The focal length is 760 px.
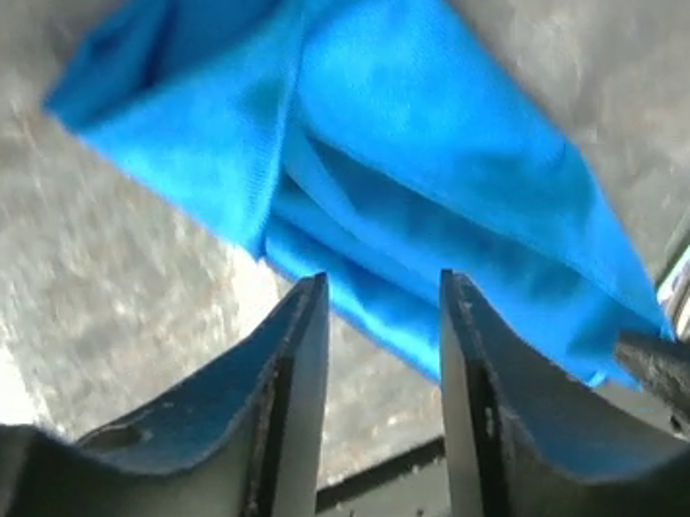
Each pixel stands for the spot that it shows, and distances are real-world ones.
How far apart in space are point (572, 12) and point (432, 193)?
7.3 centimetres

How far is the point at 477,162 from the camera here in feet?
0.748

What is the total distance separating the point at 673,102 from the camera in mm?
282

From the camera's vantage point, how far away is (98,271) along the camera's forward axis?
0.218 m

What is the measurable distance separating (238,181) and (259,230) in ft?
0.056

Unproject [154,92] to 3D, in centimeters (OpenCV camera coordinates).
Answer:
(-4.2, -3.7, 17.0)

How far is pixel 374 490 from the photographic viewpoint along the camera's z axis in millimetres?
383

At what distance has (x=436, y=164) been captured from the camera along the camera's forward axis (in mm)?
222

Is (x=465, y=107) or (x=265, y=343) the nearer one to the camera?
(x=265, y=343)

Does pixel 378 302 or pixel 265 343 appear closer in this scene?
pixel 265 343

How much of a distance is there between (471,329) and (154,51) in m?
0.102

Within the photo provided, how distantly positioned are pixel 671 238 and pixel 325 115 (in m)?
0.221

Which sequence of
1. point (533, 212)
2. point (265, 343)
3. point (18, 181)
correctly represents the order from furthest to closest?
1. point (533, 212)
2. point (18, 181)
3. point (265, 343)

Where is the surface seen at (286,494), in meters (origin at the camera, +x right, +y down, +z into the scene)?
(-0.007, 0.027, 0.091)

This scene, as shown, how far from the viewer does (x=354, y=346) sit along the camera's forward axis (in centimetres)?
29.6

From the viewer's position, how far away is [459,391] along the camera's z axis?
4.24 inches

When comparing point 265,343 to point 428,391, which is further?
point 428,391

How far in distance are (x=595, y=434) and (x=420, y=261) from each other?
0.161 metres

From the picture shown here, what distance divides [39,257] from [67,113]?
50 millimetres

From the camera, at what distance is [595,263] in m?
0.257

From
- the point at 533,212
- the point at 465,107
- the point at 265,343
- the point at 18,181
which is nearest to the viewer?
the point at 265,343

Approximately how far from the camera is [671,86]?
0.903 ft

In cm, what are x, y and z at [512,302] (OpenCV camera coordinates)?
(5.8, 1.5, 26.2)
